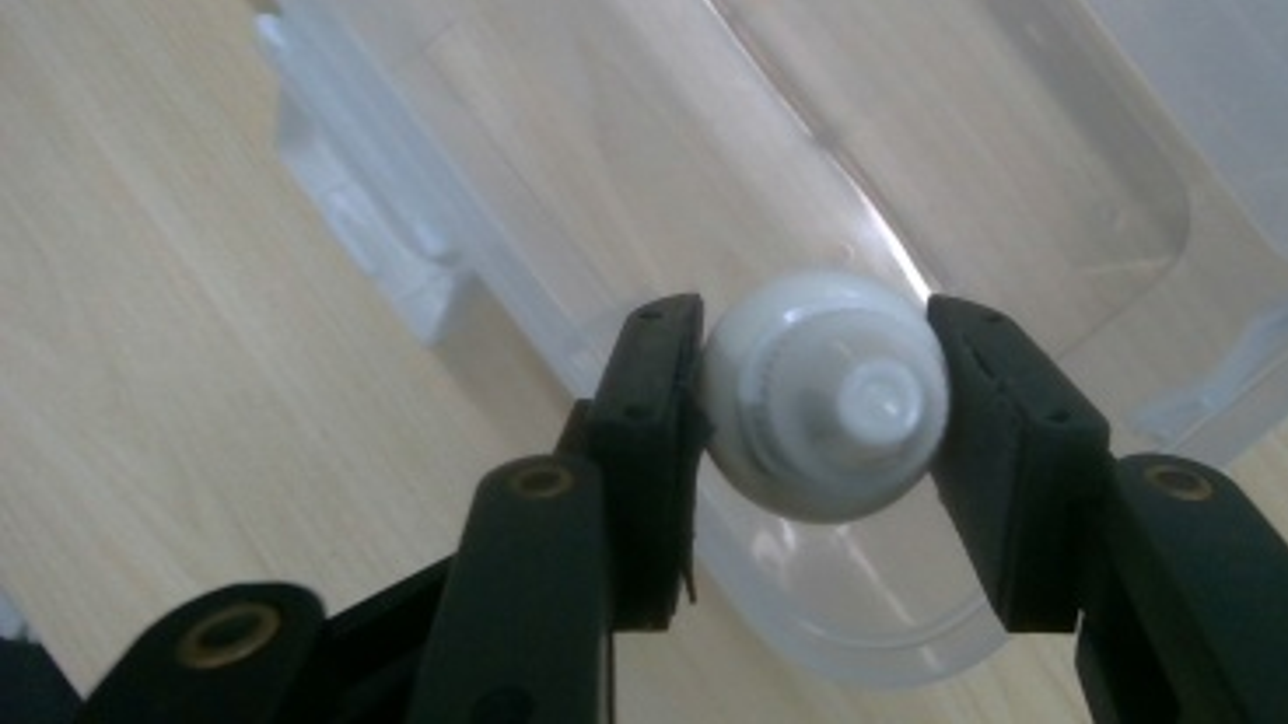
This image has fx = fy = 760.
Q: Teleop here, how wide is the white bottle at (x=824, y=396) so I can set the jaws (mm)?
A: 27 mm
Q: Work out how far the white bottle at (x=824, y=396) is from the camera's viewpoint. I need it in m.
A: 0.079 m
